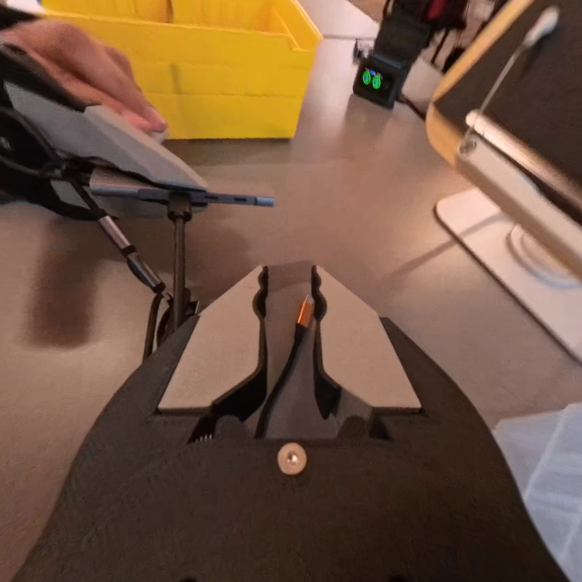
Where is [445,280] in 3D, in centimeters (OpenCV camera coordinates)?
(15.7, -1.1, 24.7)

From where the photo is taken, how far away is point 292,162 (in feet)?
1.01

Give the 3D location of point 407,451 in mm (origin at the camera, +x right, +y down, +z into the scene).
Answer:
(24, 34, 51)

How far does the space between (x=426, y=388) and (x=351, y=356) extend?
0.02m

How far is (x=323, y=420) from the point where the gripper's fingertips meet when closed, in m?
0.11

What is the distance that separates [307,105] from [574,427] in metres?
0.46

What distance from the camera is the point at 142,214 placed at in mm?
161

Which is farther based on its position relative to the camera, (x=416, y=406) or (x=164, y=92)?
(x=164, y=92)

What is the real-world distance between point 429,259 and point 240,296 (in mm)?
231

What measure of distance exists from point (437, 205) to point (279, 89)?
0.23 metres

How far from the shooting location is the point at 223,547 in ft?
0.13

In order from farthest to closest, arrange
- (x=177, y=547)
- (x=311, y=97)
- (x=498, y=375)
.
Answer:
1. (x=311, y=97)
2. (x=498, y=375)
3. (x=177, y=547)

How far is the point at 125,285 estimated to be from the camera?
19.9cm

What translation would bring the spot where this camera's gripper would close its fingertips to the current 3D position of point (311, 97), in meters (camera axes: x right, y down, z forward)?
(0.033, -0.298, 0.242)

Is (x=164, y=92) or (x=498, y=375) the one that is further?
(x=164, y=92)

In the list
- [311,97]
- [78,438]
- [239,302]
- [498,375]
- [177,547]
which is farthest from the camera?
[311,97]

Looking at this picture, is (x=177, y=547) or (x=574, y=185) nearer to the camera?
(x=177, y=547)

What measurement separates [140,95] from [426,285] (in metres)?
0.27

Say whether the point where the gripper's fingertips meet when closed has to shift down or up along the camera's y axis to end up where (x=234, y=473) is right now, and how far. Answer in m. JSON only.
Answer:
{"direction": "down", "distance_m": 0.050}

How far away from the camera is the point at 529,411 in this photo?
194 millimetres

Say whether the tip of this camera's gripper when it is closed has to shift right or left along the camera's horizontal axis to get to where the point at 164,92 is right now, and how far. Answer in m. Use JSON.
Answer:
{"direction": "left", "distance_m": 0.127}

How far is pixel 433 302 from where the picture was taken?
0.762 ft

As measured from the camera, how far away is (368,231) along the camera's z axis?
267 millimetres

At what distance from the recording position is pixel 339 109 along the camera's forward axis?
390 millimetres

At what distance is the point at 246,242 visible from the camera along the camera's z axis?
0.778 ft

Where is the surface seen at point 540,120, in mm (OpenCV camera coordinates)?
(183, -125, 179)

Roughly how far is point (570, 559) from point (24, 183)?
32.1cm
